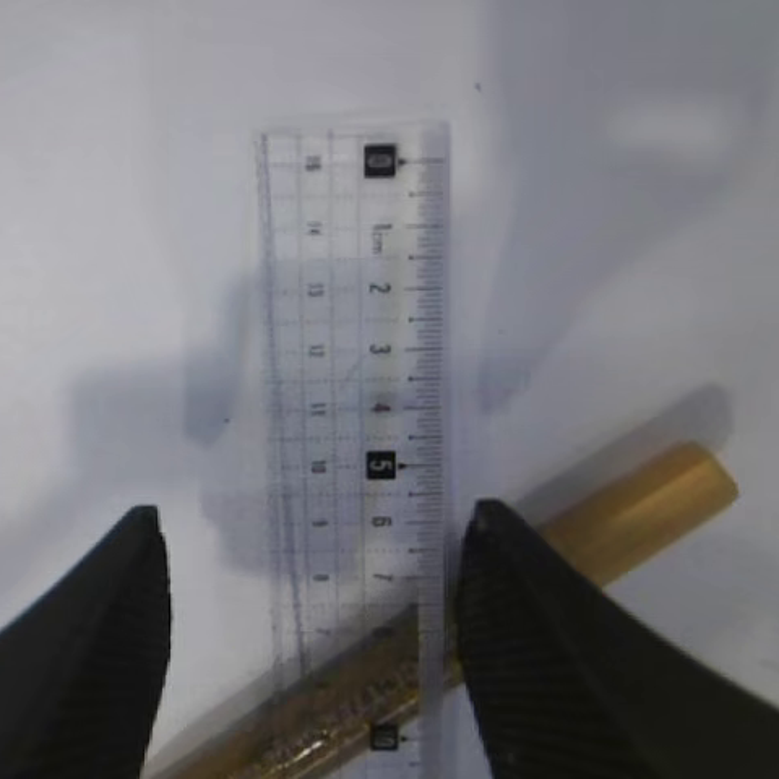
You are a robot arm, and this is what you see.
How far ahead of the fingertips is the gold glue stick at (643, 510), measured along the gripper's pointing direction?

Roughly 0.5 inches.

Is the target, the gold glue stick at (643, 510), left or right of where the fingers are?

Hmm, right.

